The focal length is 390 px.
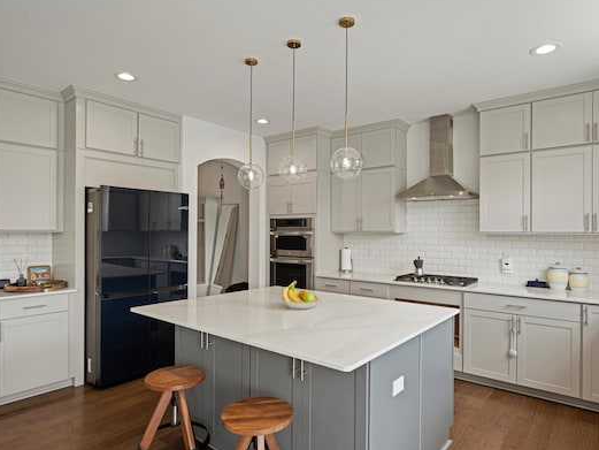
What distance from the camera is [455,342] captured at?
371 centimetres

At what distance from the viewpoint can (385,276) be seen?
4580 millimetres

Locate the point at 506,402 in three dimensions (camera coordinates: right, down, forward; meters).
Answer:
(1.75, 1.50, 3.22)

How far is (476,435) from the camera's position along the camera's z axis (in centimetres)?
267

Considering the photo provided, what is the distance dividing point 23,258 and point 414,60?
3864 millimetres

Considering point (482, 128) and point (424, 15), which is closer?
point (424, 15)

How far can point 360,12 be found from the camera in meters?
2.27

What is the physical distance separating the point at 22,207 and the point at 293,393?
3.02m

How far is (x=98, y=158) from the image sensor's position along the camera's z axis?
375cm

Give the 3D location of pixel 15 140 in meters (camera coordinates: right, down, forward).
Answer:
(-2.47, -0.73, 3.43)

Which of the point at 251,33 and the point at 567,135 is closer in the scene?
the point at 251,33

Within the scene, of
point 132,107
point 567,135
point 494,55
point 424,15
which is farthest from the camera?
point 132,107

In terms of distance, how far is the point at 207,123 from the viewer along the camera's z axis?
4712mm

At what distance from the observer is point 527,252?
385cm

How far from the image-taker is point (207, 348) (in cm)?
242

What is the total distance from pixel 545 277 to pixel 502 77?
195cm

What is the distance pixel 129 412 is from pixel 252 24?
9.76ft

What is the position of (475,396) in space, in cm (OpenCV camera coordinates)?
(154, 150, 334)

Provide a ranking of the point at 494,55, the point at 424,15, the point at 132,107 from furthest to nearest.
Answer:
the point at 132,107
the point at 494,55
the point at 424,15

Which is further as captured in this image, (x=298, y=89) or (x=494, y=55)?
(x=298, y=89)

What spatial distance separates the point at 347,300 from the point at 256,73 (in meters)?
1.95

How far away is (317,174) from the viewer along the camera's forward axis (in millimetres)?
4851

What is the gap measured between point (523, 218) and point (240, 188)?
401cm
